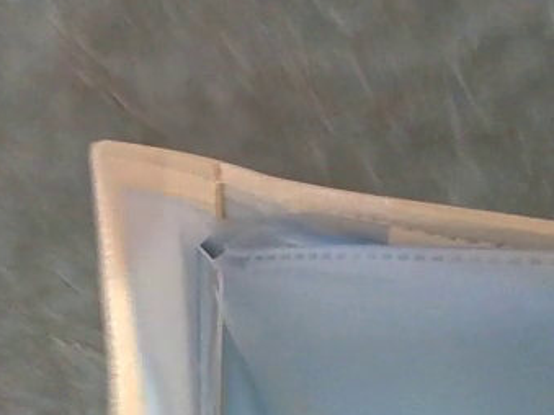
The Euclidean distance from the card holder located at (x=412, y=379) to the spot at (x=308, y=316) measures 2.6 cm.
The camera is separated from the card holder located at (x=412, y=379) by 13.2 cm.
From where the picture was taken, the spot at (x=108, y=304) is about 19.6 cm away.
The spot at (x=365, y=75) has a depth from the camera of 15.6 cm.
